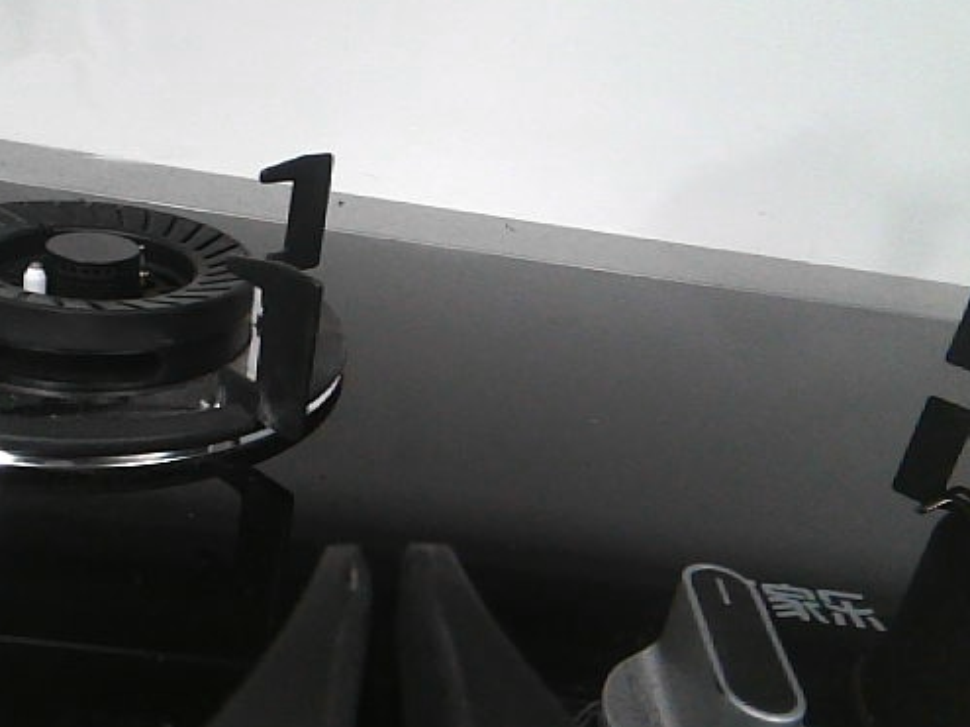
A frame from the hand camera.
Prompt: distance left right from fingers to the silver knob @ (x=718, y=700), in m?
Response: right: 0.058 m

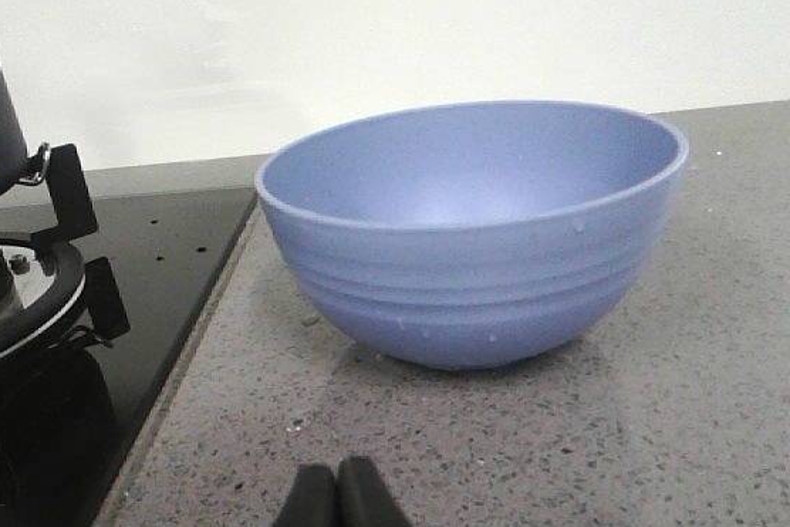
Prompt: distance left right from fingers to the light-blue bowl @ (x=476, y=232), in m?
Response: right: 0.037 m

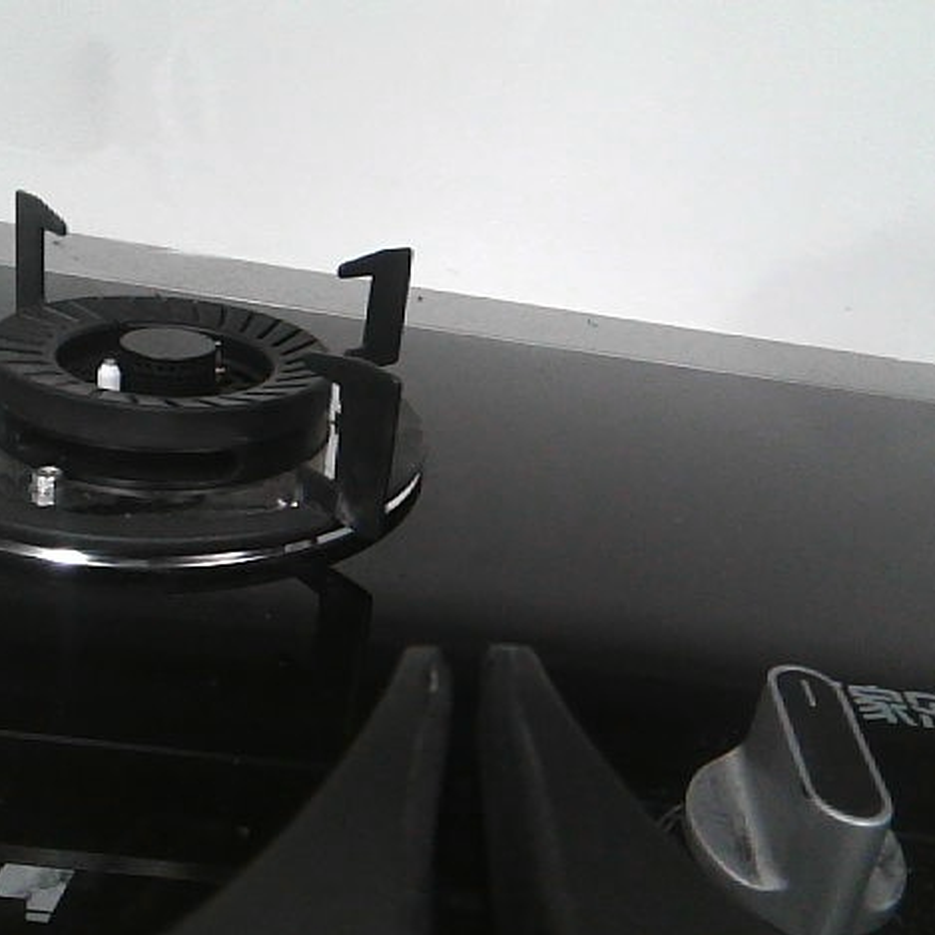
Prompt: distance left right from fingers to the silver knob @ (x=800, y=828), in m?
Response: right: 0.057 m

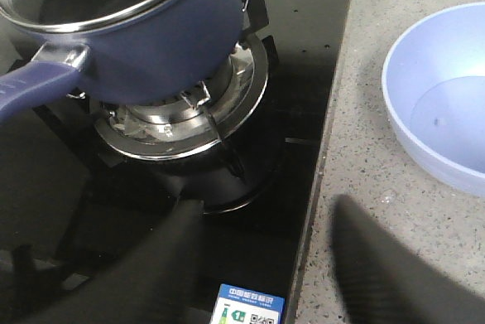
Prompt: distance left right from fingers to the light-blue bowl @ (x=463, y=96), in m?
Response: right: 0.161 m

